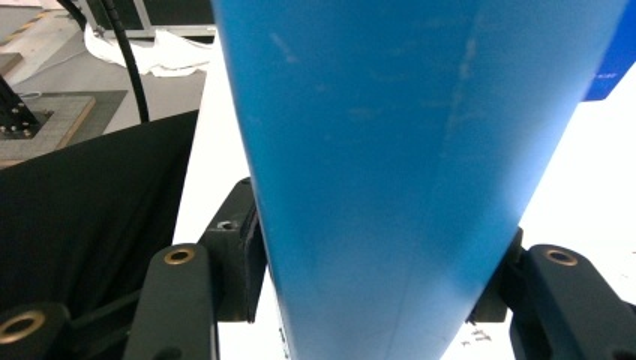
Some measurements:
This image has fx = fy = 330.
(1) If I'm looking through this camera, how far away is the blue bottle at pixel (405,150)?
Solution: 46 millimetres
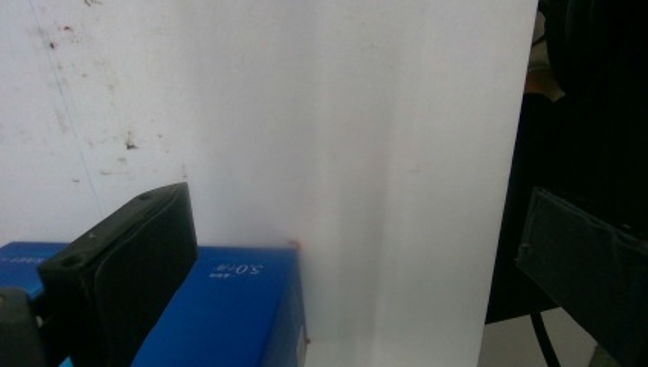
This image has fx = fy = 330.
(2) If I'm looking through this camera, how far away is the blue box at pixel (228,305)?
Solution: 195 millimetres
